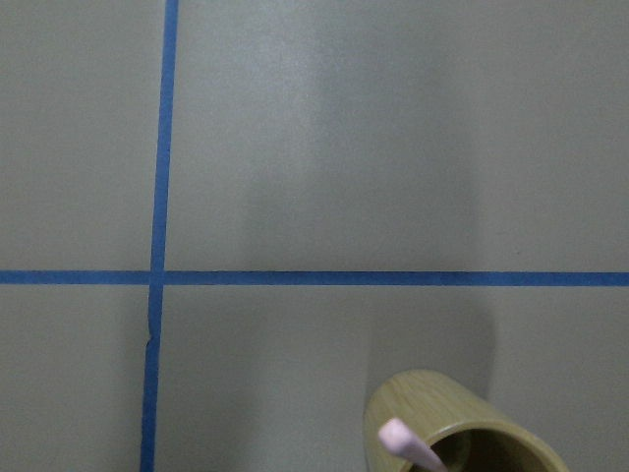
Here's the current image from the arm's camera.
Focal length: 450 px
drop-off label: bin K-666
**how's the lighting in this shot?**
it's fairly dim, with soft shadows on the surface.

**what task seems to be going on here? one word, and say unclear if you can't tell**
unclear

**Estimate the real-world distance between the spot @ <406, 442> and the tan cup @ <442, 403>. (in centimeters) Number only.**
7.5

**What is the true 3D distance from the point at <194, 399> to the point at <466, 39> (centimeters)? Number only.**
33.3

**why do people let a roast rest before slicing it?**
resting helps the meat hold on to its juices when it's cut.

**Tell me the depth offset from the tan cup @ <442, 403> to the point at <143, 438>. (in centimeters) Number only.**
8.3

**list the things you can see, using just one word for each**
cup, stick, tape, table

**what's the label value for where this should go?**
bin K-666

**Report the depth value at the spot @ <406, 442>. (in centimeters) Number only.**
16.7

